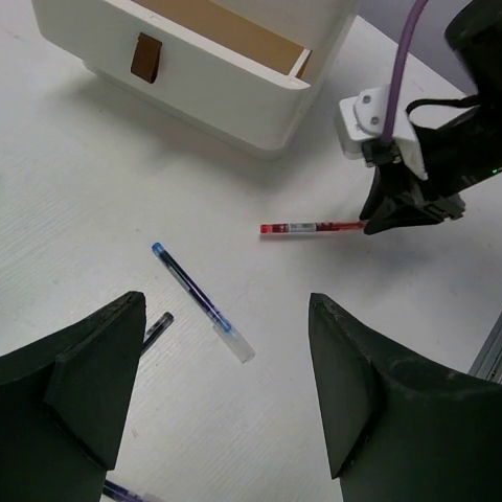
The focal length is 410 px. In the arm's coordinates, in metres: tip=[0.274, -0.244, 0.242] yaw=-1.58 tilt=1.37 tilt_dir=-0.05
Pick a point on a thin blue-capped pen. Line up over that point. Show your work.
Thin blue-capped pen: pixel (198, 301)
Going straight down, the gripper lands at: (175, 397)
Error right in the picture ~ 0.015 m
Error up in the picture ~ 0.088 m
Picture right, in the arm's axes = (cos(yaw), sin(yaw)) = (cos(-1.58), sin(-1.58)) = (-0.009, -1.000)
Picture up, in the arm's axes = (-sin(yaw), cos(yaw)) = (1.000, -0.009)
Move = error right * picture right + error up * picture up = 0.015 * (-0.009, -1.000) + 0.088 * (1.000, -0.009) = (0.088, -0.016) m
Goal = tip + move = (0.274, -0.244) + (0.088, -0.016) = (0.362, -0.260) m
Length of the move = sqrt(0.088**2 + (-0.016)**2) = 0.089 m
Already lined up (within 0.02 m)? 0.089 >= 0.02, so no
